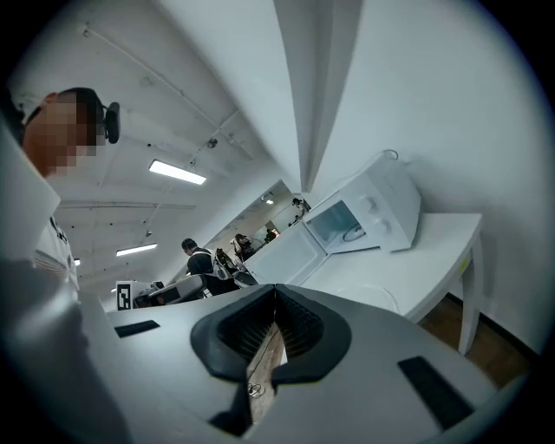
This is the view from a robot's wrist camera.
What distance is point x=333, y=212 from the camera at?
A. 2.5ft
B. 1.3ft
A
is point x=347, y=253 more distant from the lens than point x=199, y=131
A. No
B. Yes
A
Distance from camera to point x=226, y=223: does it exceed 20ft?
A. Yes
B. No
B
Does point x=270, y=280 lie farther from the camera than point x=254, y=212?
A. No
B. Yes
A
Compute the depth of point x=262, y=212 in camera coordinates.
A. 7.3ft
B. 32.5ft
C. 3.5ft
D. 15.4ft
D
If you stretched a string from point x=333, y=212 straight to point x=254, y=212, how long would it be?
A. 20.1ft
B. 13.6ft
B
